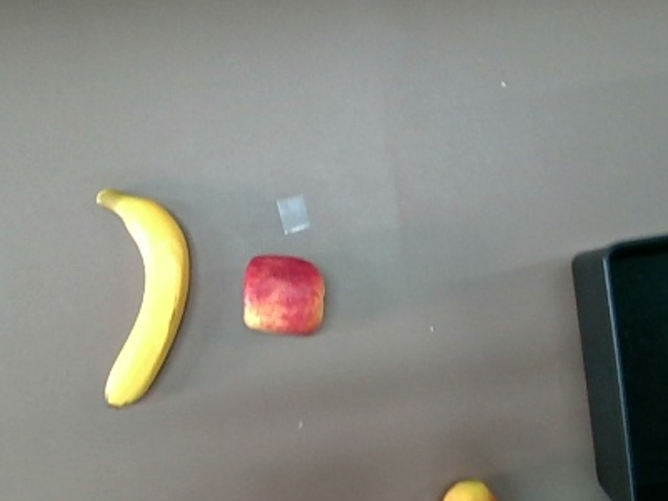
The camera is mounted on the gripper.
The true width of the apple seen at [282, 285] is 6.5 cm.
Along the camera's viewing axis, the banana is 54.8 cm out.
